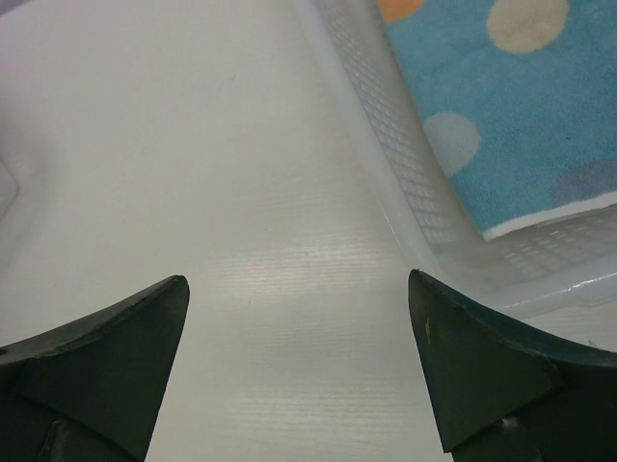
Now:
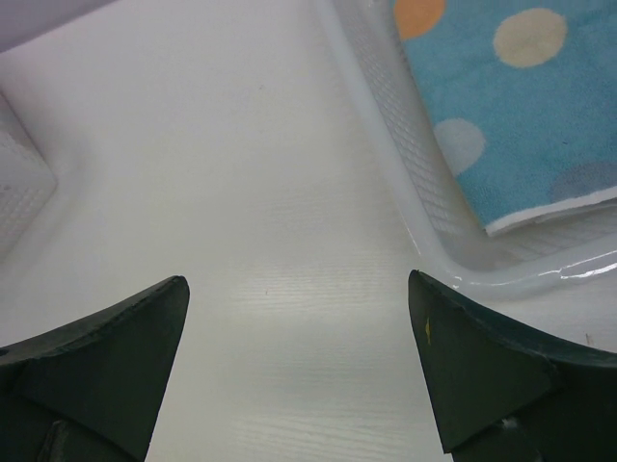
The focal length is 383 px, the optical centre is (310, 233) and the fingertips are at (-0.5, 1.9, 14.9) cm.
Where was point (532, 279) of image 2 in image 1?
[539, 301]
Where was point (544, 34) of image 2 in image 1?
[542, 14]
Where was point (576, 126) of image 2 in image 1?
[579, 119]
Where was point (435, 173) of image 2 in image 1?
[426, 174]
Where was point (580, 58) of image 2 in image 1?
[584, 41]
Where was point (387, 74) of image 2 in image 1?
[369, 62]
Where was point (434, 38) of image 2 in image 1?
[420, 21]
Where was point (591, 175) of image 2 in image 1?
[598, 175]
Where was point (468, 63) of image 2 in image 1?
[459, 48]
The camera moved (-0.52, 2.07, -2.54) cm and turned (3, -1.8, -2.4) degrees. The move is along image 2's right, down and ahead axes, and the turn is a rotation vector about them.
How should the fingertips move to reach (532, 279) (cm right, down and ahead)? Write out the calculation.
In image 1: (539, 301)
Lens distortion: small
With the camera's turn undone = (539, 301) rotated by (-3, 1.8, 2.4) degrees = (555, 334)
Shift in y = 334 − 279 = 55 px
Pixels from centre = 334 − 233 = 101 px
Depth = (focal length × move down − pixels from centre × move ahead) / shift = (383 × 2.07 − 101 × (-2.54)) / 55 = (792.81 − (-256.54)) / 55 = 1049.35 / 55 = 19.1 cm
Right of the camera = (x − centre x) × depth / focal length = (532 − 310) × 19.1 / 383 = 11.1 cm
Down from the camera = (y − centre y) × depth / focal length = (279 − 233) × 19.1 / 383 = 2.3 cm
From the fingertips = (right, down, depth) − fingertips = (11.1, 2.3, 19.1) − (-0.5, 1.9, 14.9) = (11.6, 0.4, 4.2) cm
If I closed now, would that point be between the fingertips? no
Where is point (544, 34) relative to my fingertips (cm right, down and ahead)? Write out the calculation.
In image 1: (542, 14)
Lens distortion: small
With the camera's turn undone = (542, 14) rotated by (-3, 1.8, 2.4) degrees = (561, 46)
Shift in x = 561 − 544 = 17 px
Pixels from centre = 561 − 310 = 251 px
Depth = (focal length × move right − pixels from centre × move ahead) / shift = (383 × (-0.52) − 251 × (-2.54)) / 17 = (-199.16 − (-637.54)) / 17 = 438.38 / 17 = 25.8 cm
Right of the camera ≈ 16.0 cm
Down from the camera ≈ -13.7 cm
From the fingertips = (right, down, depth) − fingertips = (16.0, -13.7, 25.8) − (-0.5, 1.9, 14.9) = (16.5, -15.6, 10.9) cm
If I closed now, would that point be between the fingertips? no
